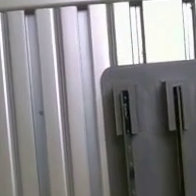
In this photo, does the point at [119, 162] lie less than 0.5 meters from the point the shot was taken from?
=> yes
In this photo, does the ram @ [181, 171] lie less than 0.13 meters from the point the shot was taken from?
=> no
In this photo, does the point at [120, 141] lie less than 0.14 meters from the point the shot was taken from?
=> no
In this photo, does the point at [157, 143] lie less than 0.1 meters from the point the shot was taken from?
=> no
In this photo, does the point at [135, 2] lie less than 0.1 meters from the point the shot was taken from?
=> no
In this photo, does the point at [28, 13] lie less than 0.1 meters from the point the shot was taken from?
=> no
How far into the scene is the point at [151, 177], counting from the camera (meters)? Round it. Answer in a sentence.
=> The point at [151, 177] sits 0.29 meters from the camera.
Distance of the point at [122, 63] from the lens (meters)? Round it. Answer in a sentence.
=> The distance from the camera to the point at [122, 63] is 0.31 meters.
